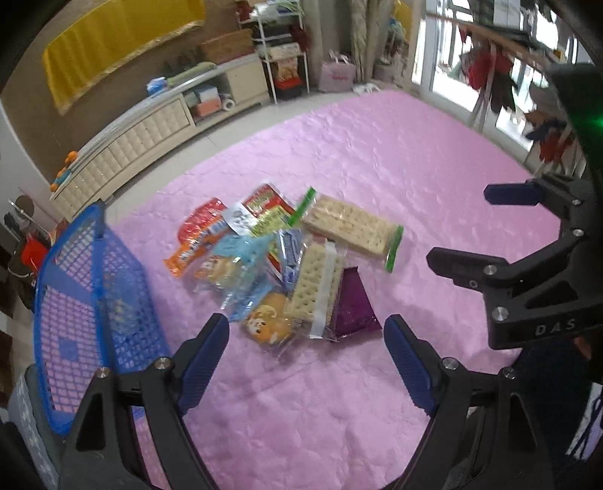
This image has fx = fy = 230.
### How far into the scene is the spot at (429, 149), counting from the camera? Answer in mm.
349 millimeters

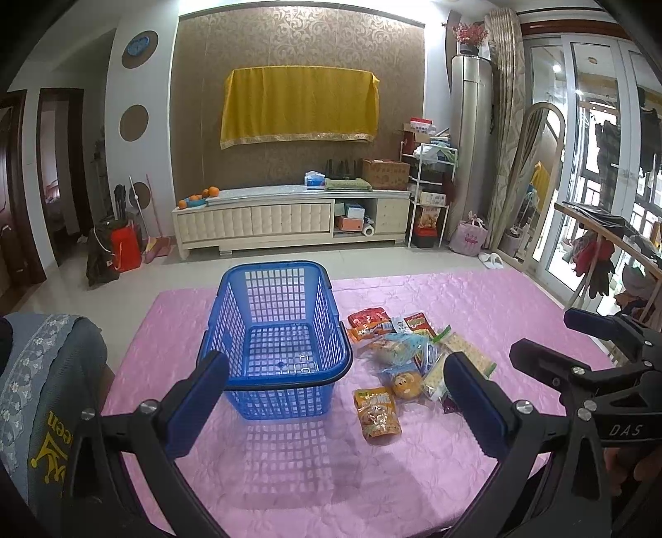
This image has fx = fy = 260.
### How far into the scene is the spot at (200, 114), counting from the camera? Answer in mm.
1397 millimeters

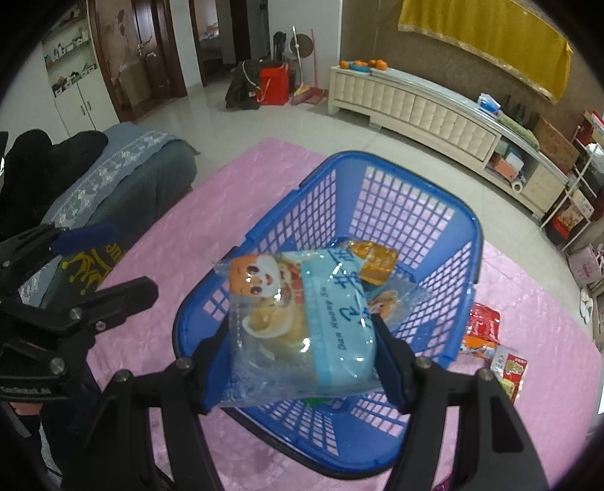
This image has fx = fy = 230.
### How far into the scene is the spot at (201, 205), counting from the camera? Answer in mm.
359 millimeters

